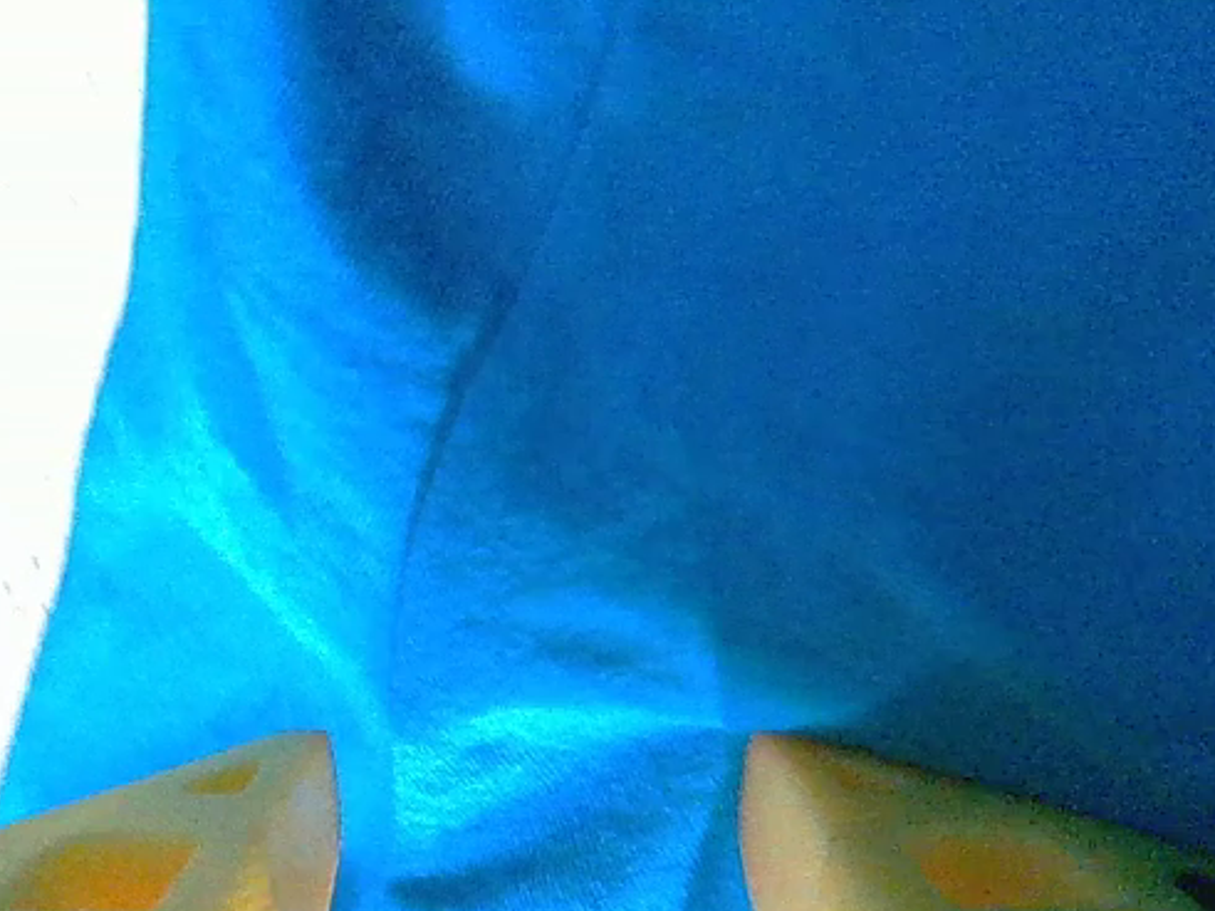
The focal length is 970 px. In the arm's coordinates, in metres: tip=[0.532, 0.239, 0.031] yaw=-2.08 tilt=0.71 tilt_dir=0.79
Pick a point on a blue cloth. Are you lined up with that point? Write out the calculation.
Blue cloth: at (726, 295)
Going straight down, the gripper lands at: (611, 725)
Gap right in the image ≈ 0.010 m
Gap up in the image ≈ 0.046 m
Image right, in the arm's axes = (cos(yaw), sin(yaw)) = (cos(-2.08), sin(-2.08)) = (-0.487, -0.873)
Image up, in the arm's axes = (-sin(yaw), cos(yaw)) = (0.873, -0.487)
Move = gap right × image right + gap up × image up = 0.010 × (-0.487, -0.873) + 0.046 × (0.873, -0.487) = (0.035, -0.031) m
Target = tip + move = (0.532, 0.239) + (0.035, -0.031) = (0.567, 0.208) m
Distance to move = √(0.035² + (-0.031)²) = 0.047 m
Lined up (within 0.02 m)? 0.047 ≥ 0.02, so no
